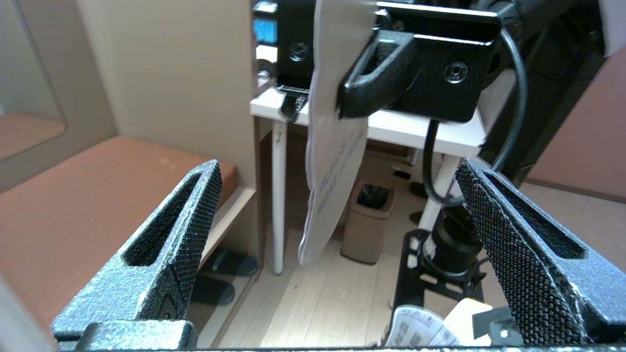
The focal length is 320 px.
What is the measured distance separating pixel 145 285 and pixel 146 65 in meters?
0.979

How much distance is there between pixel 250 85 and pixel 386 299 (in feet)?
2.994

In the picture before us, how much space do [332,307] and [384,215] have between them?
37.9 cm

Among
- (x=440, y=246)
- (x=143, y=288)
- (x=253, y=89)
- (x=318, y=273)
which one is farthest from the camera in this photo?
(x=318, y=273)

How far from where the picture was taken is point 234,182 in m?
0.987

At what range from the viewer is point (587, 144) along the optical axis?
169.9 centimetres

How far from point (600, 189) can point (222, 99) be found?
2130 millimetres

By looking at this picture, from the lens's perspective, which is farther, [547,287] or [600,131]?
[600,131]

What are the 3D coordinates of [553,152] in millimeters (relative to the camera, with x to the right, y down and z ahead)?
(1360, -154, 1779)

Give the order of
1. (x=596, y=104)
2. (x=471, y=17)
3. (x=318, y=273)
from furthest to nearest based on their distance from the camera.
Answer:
(x=596, y=104), (x=318, y=273), (x=471, y=17)

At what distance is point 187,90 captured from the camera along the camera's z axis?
889 mm

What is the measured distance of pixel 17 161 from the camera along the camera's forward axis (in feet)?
2.603

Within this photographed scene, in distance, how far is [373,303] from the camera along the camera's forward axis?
3.915ft

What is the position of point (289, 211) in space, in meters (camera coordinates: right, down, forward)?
(-0.105, 0.150, 1.531)

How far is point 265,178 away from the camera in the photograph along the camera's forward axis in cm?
106.5

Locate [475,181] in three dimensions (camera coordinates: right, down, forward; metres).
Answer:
(0.058, 0.000, 0.112)

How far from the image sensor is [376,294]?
123.1cm

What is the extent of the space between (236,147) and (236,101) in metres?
0.144

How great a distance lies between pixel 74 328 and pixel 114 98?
1.116 meters

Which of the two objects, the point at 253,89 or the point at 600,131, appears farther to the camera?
the point at 600,131

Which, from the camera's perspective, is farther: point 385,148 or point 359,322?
point 385,148

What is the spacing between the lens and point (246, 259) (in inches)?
46.46

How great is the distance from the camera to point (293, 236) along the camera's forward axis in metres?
1.408
